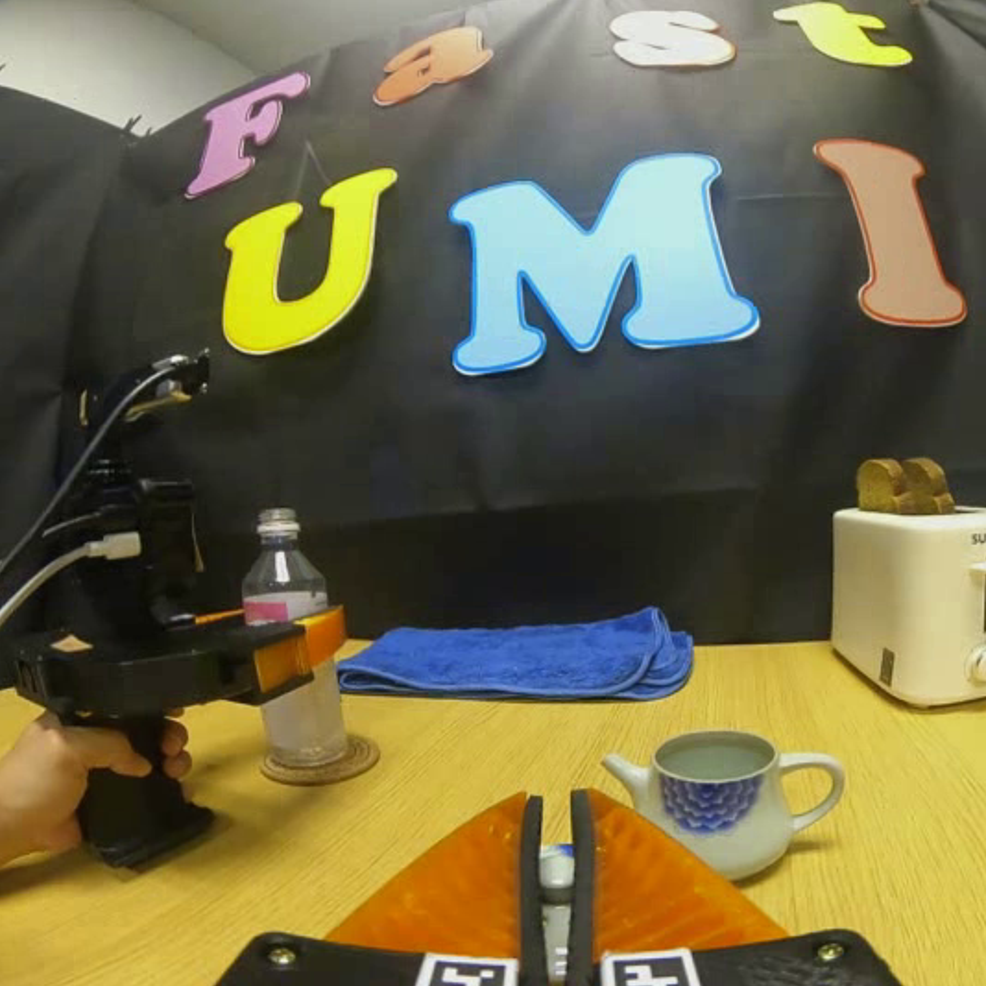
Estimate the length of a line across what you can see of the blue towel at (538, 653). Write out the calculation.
Real size ≈ 34.0 cm
Opposite edges: (359, 653), (691, 653)
Size in pixels = 691 − 359 = 332 px
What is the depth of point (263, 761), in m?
0.385
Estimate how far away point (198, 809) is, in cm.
28.0
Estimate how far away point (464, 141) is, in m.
0.649
